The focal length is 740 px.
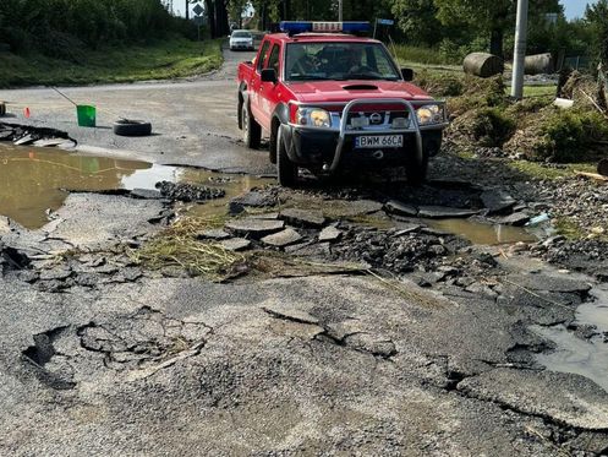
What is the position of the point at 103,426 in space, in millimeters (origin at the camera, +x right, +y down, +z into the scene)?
(-1090, 1077, 4053)

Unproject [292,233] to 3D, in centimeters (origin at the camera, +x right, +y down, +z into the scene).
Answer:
(-11, 5, 771)

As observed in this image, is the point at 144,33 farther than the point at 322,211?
Yes

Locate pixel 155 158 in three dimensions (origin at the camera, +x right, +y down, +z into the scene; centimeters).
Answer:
(-247, -116, 1242)

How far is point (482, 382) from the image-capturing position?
4.58m

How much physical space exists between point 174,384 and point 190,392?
147 mm

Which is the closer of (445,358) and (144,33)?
(445,358)

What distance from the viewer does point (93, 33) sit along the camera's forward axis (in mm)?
40444

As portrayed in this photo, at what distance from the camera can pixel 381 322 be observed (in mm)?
5506

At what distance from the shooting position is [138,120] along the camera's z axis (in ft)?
53.9

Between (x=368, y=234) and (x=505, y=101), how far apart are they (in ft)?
28.5

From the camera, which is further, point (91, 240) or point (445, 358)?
point (91, 240)

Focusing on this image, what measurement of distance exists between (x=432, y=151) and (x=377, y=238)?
2.44m

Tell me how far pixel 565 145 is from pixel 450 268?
6.48 m

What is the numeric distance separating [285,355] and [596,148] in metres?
9.59

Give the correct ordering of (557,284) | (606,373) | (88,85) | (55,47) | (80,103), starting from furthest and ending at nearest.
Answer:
(55,47) > (88,85) > (80,103) > (557,284) > (606,373)

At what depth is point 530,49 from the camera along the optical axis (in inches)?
1669

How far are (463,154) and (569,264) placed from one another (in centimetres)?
563

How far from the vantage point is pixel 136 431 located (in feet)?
13.1

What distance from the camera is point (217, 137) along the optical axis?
1446 cm

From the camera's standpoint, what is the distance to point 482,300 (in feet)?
19.8

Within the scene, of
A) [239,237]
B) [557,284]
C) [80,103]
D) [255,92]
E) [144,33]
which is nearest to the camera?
[557,284]

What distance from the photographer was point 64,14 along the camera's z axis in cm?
3805
